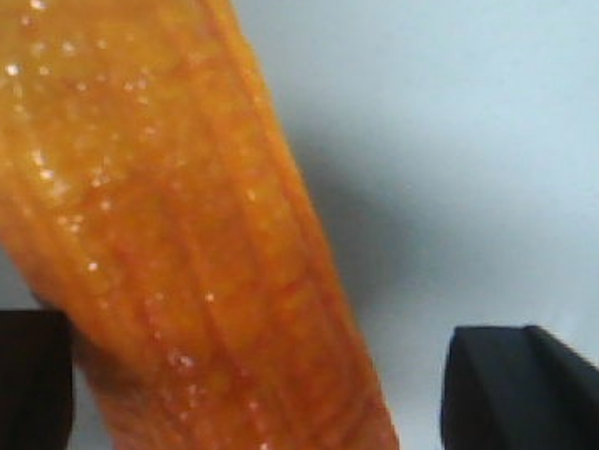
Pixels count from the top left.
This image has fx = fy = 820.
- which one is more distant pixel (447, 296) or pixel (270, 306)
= pixel (447, 296)
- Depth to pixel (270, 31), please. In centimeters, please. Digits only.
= 15
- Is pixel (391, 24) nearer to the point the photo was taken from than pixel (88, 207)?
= No.
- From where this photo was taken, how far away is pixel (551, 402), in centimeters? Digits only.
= 10
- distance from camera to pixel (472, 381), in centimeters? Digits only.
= 10
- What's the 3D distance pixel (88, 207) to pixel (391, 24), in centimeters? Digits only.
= 8
